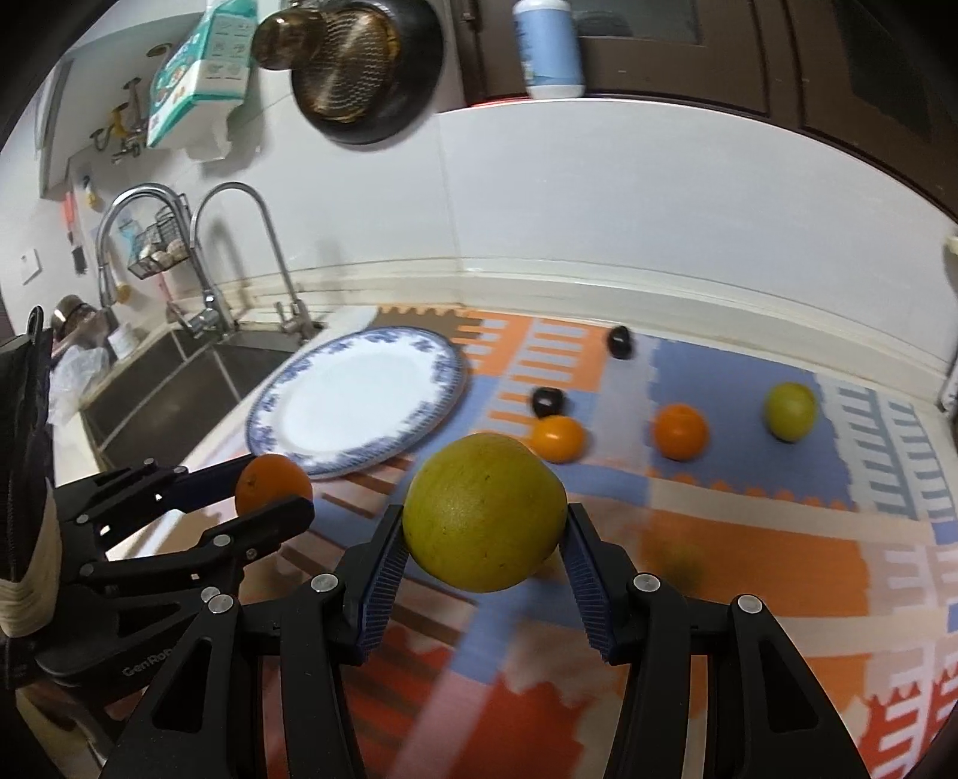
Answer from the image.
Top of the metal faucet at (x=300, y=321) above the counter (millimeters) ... 215
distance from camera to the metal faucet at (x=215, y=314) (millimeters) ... 543
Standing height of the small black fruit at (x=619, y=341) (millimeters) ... 24
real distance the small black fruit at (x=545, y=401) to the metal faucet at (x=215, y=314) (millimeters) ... 640
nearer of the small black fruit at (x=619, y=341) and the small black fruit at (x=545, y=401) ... small black fruit at (x=545, y=401)
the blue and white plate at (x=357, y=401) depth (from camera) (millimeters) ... 325
